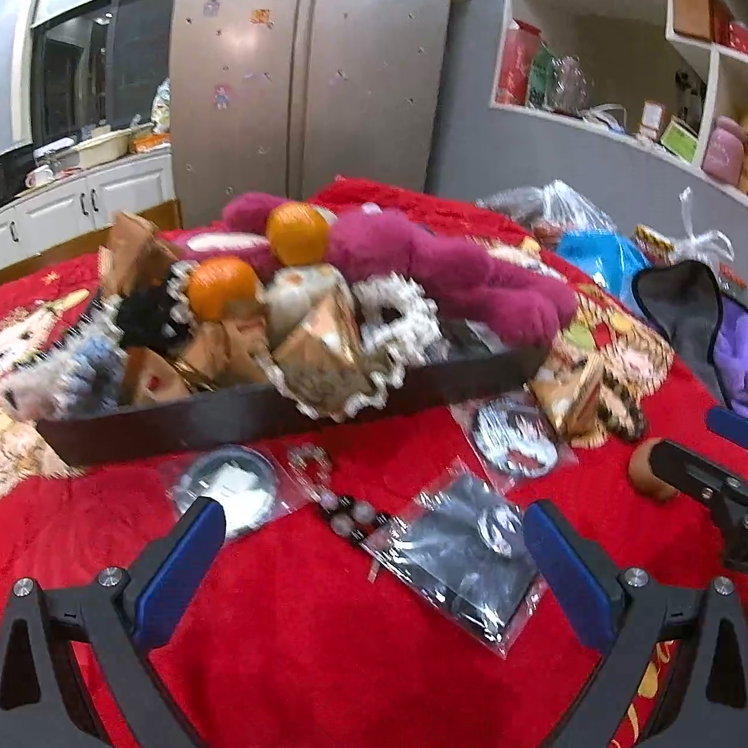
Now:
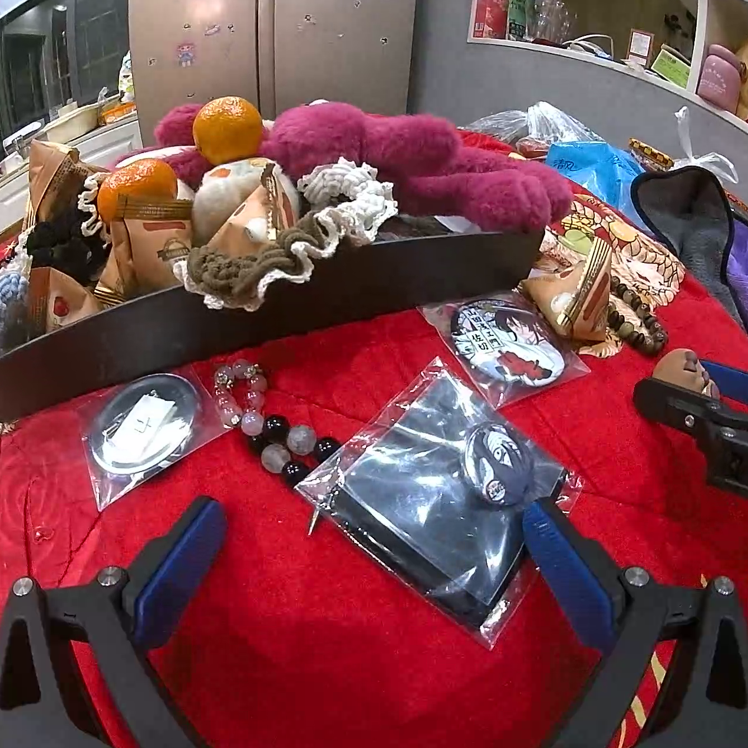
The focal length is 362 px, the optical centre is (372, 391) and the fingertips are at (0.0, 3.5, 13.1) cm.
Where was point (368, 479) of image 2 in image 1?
[412, 538]
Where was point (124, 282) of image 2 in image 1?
[214, 371]
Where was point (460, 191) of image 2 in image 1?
[487, 306]
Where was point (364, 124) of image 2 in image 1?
[414, 243]
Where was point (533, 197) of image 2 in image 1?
[546, 324]
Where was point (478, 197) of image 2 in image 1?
[502, 317]
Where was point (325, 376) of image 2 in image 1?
[377, 462]
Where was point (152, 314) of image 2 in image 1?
[241, 403]
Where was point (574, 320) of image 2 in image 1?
[568, 423]
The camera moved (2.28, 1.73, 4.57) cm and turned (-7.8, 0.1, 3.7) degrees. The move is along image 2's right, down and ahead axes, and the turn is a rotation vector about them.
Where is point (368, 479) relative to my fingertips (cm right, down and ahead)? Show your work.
In image 1: (412, 538)
Lens distortion: too large to triangulate
Depth by eye ≈ 11.1 cm
Right of the camera = (x - centre x) · depth / focal length = (368 - 372) · 11.1 / 362 = -0.1 cm
Down from the camera = (y - centre y) · depth / focal length = (479 - 391) · 11.1 / 362 = 2.7 cm
Offset = (right, down, depth) - fingertips = (-0.1, 2.7, 11.1) - (0.0, 3.5, 13.1) = (-0.1, -0.8, -2.0) cm
Would closing now pinch that exact spot? maybe
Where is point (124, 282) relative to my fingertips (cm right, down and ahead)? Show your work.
In image 1: (214, 371)
Lens distortion: too large to triangulate
Depth by eye ≈ 11.7 cm
Right of the camera ≈ -10.1 cm
Down from the camera ≈ -4.4 cm
Offset = (right, down, depth) - fingertips = (-10.1, -4.4, 11.7) - (0.0, 3.5, 13.1) = (-10.1, -7.9, -1.4) cm
Would closing now pinch that exact spot? no
